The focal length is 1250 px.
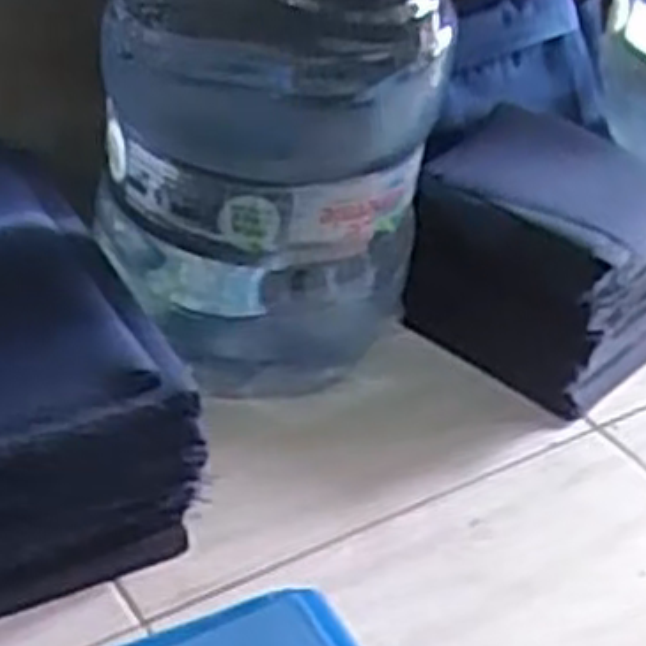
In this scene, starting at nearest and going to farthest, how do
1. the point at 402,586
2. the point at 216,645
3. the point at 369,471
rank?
the point at 216,645
the point at 402,586
the point at 369,471

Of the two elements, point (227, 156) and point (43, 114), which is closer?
point (227, 156)

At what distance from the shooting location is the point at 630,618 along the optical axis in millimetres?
830

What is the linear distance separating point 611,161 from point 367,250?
0.835ft

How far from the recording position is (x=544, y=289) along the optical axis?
962 millimetres

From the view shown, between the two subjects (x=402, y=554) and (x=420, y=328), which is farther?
(x=420, y=328)

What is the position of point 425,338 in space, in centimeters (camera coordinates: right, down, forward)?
(8.5, 1.3, 103.8)

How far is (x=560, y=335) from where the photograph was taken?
0.967 metres

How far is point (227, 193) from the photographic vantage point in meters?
0.831

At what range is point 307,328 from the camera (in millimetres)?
939

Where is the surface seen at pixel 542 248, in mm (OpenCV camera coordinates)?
(166, -56, 951)

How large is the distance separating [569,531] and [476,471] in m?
0.081

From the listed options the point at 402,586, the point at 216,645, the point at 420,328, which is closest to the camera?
the point at 216,645

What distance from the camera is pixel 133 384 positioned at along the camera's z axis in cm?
72.5

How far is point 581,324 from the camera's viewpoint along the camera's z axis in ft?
3.105

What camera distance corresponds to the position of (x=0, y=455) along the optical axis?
2.276 ft

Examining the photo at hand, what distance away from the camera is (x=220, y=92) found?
32.49 inches

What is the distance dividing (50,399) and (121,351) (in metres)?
0.055

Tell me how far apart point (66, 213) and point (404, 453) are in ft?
0.987

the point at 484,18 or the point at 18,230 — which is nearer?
the point at 18,230

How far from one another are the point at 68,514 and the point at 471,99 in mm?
557

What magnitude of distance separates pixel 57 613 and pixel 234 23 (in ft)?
1.258

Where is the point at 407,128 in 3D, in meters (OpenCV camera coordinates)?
(0.058, -0.132, 0.845)
